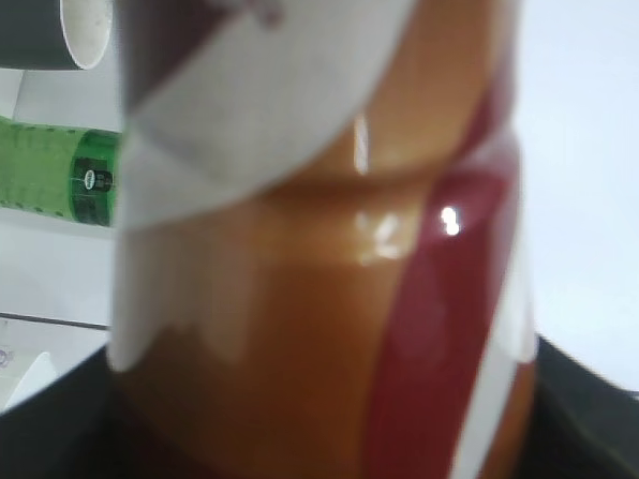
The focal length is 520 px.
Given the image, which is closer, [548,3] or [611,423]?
[611,423]

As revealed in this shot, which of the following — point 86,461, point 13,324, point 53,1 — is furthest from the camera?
point 13,324

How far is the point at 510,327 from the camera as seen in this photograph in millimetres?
96

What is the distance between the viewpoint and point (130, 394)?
0.260 feet

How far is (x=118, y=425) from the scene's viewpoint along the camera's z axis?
0.07m

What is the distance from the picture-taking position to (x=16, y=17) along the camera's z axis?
0.26 meters

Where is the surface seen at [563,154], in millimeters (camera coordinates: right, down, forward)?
(206, -72, 440)

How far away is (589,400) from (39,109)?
15.56 inches

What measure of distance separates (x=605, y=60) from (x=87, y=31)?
0.40 metres

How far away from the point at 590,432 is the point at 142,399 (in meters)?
0.06

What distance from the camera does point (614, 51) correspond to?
43.5cm

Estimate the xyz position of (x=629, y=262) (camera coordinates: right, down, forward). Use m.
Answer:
(0.264, 0.019, 0.447)

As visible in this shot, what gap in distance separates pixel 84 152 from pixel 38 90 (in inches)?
5.33

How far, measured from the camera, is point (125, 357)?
0.292 ft

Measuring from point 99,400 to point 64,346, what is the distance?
1.144 feet

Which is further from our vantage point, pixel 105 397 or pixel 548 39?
pixel 548 39

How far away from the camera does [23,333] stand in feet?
1.24

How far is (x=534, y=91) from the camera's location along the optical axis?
0.43 metres

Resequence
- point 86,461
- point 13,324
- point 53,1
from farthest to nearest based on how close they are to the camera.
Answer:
point 13,324, point 53,1, point 86,461

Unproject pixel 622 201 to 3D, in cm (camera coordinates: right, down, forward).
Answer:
(25.8, -3.2, 44.5)

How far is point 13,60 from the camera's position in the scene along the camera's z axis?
0.28 metres

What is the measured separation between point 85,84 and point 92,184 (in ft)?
0.53

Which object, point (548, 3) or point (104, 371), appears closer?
point (104, 371)
